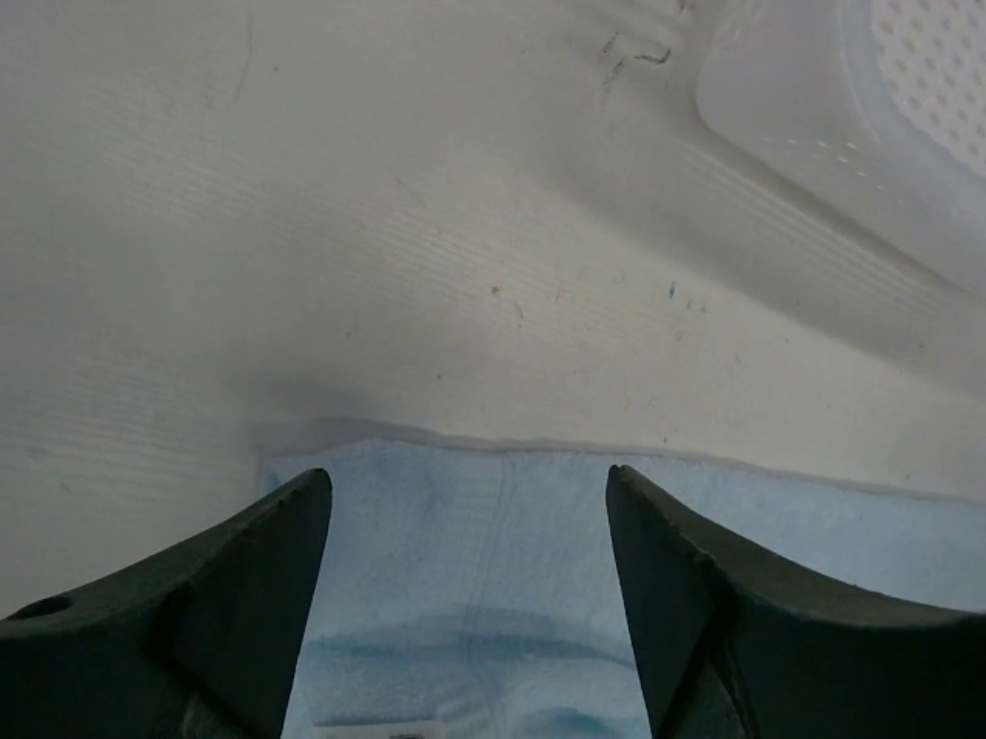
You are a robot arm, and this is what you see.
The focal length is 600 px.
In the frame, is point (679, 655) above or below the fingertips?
below

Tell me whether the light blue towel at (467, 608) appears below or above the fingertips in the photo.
below

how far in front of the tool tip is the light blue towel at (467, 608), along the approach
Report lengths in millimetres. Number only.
8

